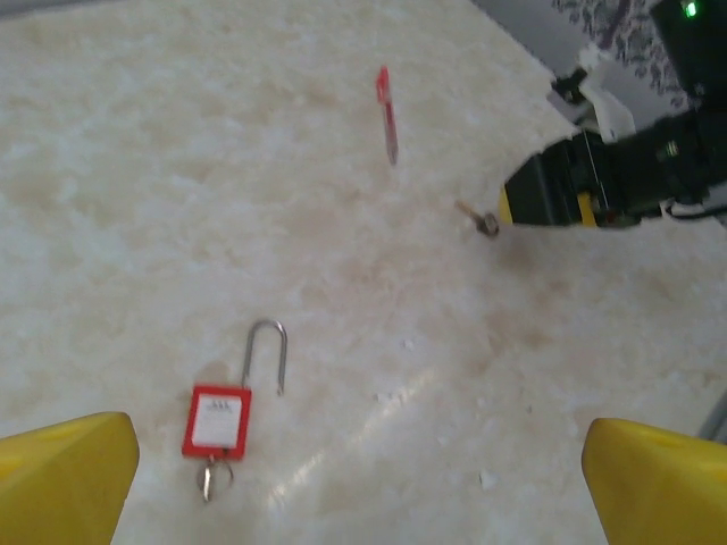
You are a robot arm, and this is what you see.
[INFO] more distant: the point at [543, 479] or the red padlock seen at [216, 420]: The point at [543, 479]
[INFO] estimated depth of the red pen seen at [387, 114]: 490 millimetres
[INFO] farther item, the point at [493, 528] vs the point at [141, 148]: The point at [141, 148]
